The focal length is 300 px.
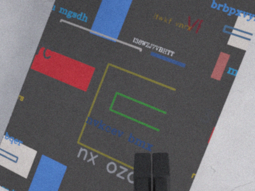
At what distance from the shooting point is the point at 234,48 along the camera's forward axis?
0.572 ft

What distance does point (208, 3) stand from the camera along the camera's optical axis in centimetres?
18.0

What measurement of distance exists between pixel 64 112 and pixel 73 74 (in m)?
0.025

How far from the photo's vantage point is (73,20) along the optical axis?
206mm

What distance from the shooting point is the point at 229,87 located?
17.4cm

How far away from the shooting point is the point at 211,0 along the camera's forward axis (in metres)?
0.180

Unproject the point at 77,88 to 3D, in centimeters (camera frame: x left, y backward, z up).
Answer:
(3.3, -20.1, 0.5)

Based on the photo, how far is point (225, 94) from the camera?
0.571 ft

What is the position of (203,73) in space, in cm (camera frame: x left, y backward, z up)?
(-4.6, -17.9, 1.4)

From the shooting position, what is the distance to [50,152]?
0.204 m

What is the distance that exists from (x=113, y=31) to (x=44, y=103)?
67 millimetres

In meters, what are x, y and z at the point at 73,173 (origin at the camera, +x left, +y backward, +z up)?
(0.035, -0.198, -0.051)

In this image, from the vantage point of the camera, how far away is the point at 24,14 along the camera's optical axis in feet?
0.798

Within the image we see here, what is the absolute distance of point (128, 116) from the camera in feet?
0.624
